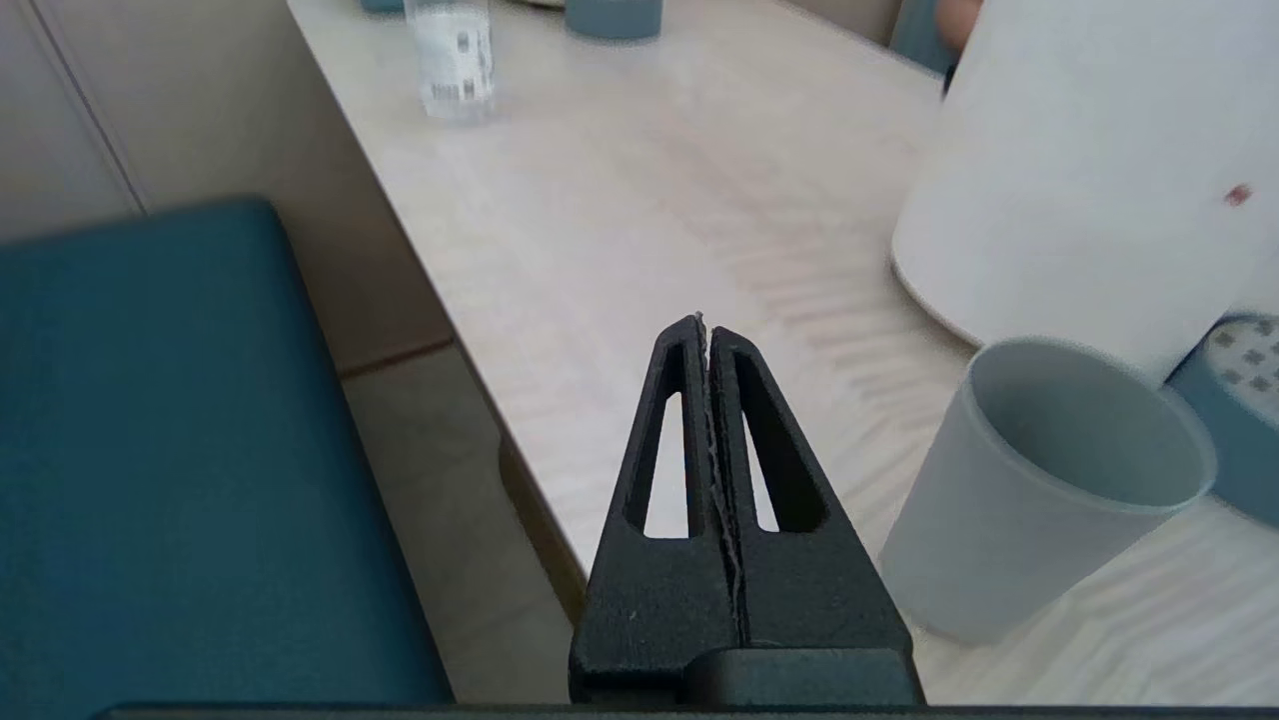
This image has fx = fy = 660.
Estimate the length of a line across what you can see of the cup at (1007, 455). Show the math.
Actual size ≈ 8.3 cm
Endpoints: (959, 387), (1091, 573)
Size in the image = √((1091 − 959)² + (573 − 387)²) = 228 px
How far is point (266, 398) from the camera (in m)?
0.75
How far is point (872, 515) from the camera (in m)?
0.33
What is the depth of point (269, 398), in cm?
75.4
